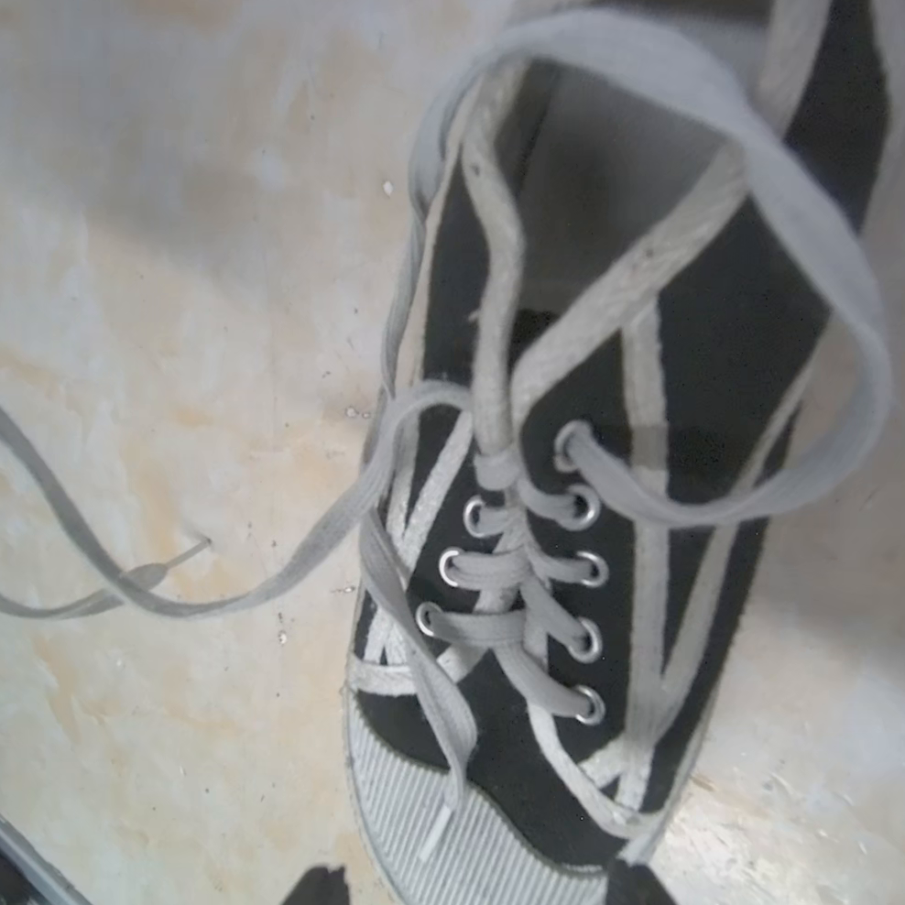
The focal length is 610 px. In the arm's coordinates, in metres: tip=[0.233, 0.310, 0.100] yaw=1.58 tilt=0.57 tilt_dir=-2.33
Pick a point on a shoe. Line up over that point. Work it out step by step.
Shoe: pixel (561, 500)
Where the gripper would land: (565, 759)
Gap right in the image ≈ 0.004 m
Gap up in the image ≈ 0.054 m
Image right, in the arm's axes = (cos(yaw), sin(yaw)) = (cos(1.58), sin(1.58)) = (-0.009, 1.000)
Image up, in the arm's axes = (-sin(yaw), cos(yaw)) = (-1.000, -0.009)
Move = gap right · image right + gap up · image up = 0.004 · (-0.009, 1.000) + 0.054 · (-1.000, -0.009) = (-0.054, 0.004) m
New position = tip + move = (0.233, 0.310) + (-0.054, 0.004) = (0.179, 0.314) m
Length of the move = √((-0.054)² + 0.004²) = 0.054 m
Lined up before the move (within 0.02 m)? 0.054 ≥ 0.02, so no
